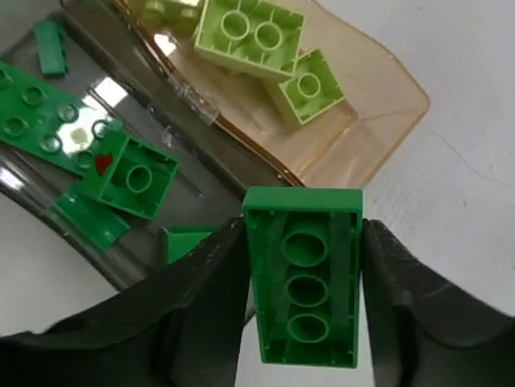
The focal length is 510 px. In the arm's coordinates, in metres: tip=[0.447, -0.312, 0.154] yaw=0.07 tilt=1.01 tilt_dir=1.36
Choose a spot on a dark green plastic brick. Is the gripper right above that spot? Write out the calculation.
Dark green plastic brick: pixel (12, 107)
Spot straight below the gripper: (302, 228)
Offset right in the image ~ -0.093 m
Offset up in the image ~ 0.052 m
Image right, in the arm's axes = (cos(yaw), sin(yaw)) = (cos(0.07), sin(0.07)) = (0.998, 0.070)
Image up, in the arm's axes = (-sin(yaw), cos(yaw)) = (-0.070, 0.998)
Move = offset right * image right + offset up * image up = -0.093 * (0.998, 0.070) + 0.052 * (-0.070, 0.998) = (-0.096, 0.045) m
Goal = tip + move = (0.447, -0.312) + (-0.096, 0.045) = (0.351, -0.267) m
Length of the move = sqrt((-0.096)**2 + 0.045**2) = 0.106 m
Lined up (within 0.02 m)? 0.106 >= 0.02, so no
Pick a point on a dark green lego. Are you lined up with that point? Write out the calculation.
Dark green lego: pixel (130, 178)
Spot straight below the gripper: (302, 228)
Offset right in the image ~ -0.044 m
Offset up in the image ~ 0.020 m
Image right, in the arm's axes = (cos(yaw), sin(yaw)) = (cos(0.07), sin(0.07)) = (0.998, 0.070)
Image up, in the arm's axes = (-sin(yaw), cos(yaw)) = (-0.070, 0.998)
Move = offset right * image right + offset up * image up = -0.044 * (0.998, 0.070) + 0.020 * (-0.070, 0.998) = (-0.045, 0.017) m
Goal = tip + move = (0.447, -0.312) + (-0.045, 0.017) = (0.402, -0.295) m
Length of the move = sqrt((-0.045)**2 + 0.017**2) = 0.048 m
Lined up (within 0.02 m)? 0.048 >= 0.02, so no
